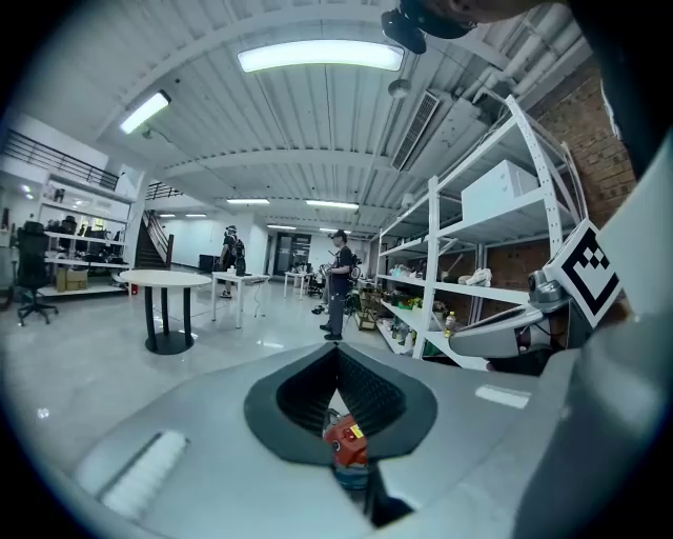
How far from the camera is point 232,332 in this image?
1.875m

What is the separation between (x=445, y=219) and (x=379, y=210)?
108.53 inches

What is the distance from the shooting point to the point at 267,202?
3594 mm

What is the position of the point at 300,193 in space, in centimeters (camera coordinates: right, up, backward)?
(-96.1, 196.6, -395.1)

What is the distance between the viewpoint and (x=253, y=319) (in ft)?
8.161

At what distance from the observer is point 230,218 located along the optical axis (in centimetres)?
467.9

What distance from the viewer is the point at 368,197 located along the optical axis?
381.3 centimetres

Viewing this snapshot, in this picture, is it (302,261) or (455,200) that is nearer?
(455,200)

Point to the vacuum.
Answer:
(345, 443)

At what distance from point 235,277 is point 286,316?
1.322m

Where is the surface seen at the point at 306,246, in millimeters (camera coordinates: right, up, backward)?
(-974, 662, -5103)

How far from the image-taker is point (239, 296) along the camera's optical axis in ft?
6.693

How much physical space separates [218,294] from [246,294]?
0.795 m

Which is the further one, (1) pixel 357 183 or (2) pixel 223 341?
(1) pixel 357 183

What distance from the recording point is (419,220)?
6.833 feet

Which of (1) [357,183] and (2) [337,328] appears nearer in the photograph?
(2) [337,328]

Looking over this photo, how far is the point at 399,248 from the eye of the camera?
6.904ft

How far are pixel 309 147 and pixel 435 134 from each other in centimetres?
184.3
